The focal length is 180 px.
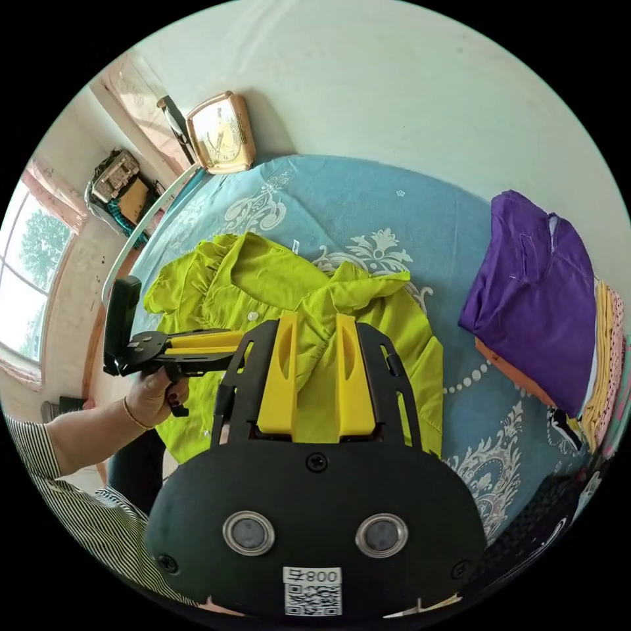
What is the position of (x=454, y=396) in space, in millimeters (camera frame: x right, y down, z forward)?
(274, 152, 288)

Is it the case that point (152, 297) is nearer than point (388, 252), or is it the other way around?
point (388, 252)

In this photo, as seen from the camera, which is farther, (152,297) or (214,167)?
(214,167)

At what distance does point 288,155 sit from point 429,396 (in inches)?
40.81

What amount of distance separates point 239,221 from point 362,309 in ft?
1.773

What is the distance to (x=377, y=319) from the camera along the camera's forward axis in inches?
13.51

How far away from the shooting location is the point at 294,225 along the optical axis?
49.7 cm

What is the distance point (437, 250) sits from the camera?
0.377 meters

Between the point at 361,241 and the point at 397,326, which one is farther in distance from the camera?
the point at 361,241

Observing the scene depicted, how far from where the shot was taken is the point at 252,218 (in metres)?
0.561

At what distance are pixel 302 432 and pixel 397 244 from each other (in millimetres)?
473

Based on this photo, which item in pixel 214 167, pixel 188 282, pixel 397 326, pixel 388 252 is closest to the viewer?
pixel 397 326

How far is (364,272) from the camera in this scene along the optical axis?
1.273ft

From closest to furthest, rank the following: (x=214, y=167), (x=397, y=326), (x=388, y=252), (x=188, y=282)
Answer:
1. (x=397, y=326)
2. (x=388, y=252)
3. (x=188, y=282)
4. (x=214, y=167)

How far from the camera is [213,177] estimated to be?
0.780m

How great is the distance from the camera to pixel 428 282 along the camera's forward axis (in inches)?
14.35

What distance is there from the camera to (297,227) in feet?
1.614

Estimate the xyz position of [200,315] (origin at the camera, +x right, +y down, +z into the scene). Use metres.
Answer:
(-0.332, -0.014, 0.467)

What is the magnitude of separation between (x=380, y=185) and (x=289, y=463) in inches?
26.37

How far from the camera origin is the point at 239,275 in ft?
1.543

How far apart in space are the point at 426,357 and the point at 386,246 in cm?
27.6

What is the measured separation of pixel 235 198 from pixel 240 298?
1.676ft

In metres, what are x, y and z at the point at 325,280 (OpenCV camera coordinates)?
(0.020, -0.090, 0.410)
